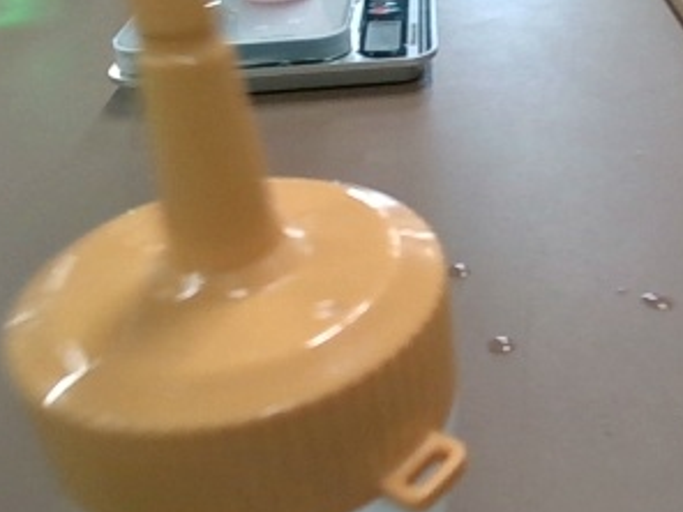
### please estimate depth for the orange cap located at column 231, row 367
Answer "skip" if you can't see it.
The orange cap located at column 231, row 367 sits about 8.4 centimeters away.

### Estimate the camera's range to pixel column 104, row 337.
Approximately 9.1 centimeters.

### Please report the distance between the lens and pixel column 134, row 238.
Somewhere near 9.9 centimeters.

